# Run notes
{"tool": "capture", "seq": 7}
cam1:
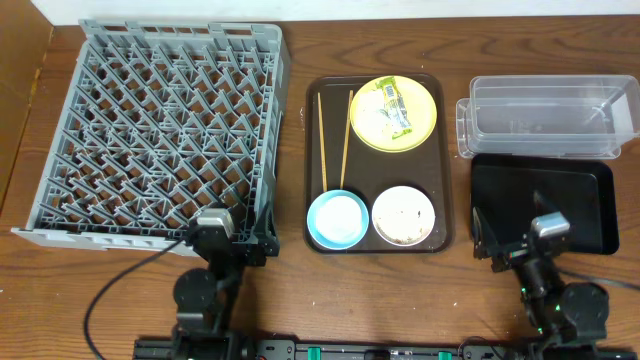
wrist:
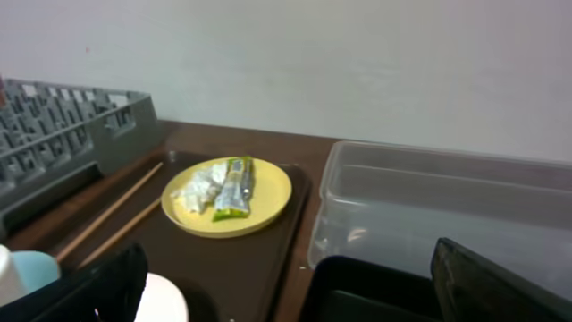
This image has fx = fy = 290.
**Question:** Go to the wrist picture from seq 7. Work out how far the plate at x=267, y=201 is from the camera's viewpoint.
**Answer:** 41.9 centimeters

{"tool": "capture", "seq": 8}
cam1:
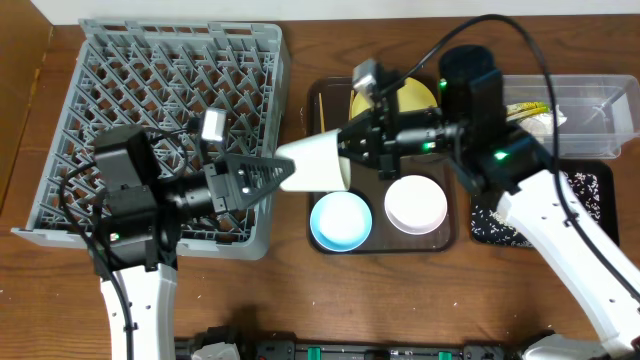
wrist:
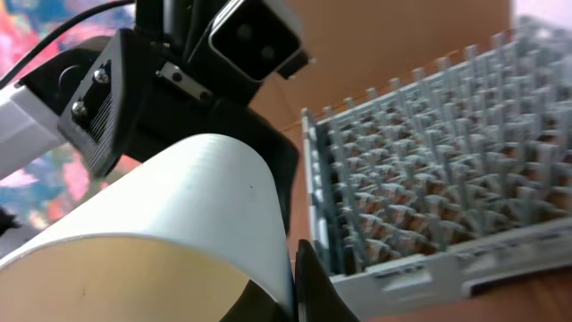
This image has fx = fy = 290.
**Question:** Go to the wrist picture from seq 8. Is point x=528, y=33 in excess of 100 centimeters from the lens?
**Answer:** no

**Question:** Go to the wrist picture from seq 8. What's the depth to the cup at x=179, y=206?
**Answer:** 7.6 centimeters

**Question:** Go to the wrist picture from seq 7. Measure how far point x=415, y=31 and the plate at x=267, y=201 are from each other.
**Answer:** 37.1 centimeters

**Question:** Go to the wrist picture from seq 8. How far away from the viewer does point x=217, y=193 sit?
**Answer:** 8.8 centimeters

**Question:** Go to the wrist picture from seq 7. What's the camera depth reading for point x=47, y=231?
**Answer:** 38.0 centimeters

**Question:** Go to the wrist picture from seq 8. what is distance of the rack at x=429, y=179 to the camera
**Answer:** 50.1 centimeters

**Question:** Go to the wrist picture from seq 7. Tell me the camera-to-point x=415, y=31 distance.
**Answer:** 48.1 centimeters

